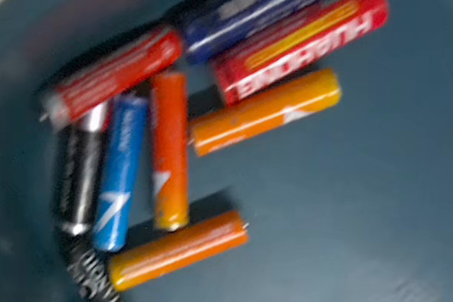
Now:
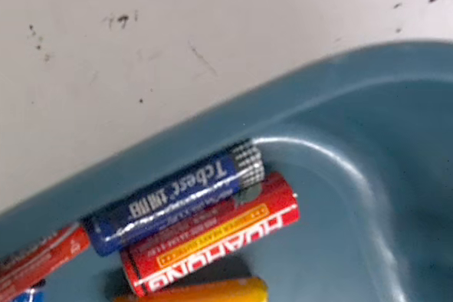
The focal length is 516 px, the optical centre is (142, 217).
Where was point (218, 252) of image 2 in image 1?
[305, 56]
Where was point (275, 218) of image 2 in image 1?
[364, 18]
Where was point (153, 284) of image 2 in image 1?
[243, 90]
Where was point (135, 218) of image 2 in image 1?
[225, 19]
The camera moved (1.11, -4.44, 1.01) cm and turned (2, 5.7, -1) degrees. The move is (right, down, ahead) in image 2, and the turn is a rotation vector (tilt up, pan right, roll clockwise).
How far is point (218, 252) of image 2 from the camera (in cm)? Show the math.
Same point in image 1: (305, 56)
Lens distortion: small, but non-square pixels can throw off triangulation
Depth by eye ≈ 13.5 cm
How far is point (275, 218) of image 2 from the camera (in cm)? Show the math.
Same point in image 1: (364, 18)
Lens distortion: small, but non-square pixels can throw off triangulation
Depth by eye ≈ 13.5 cm
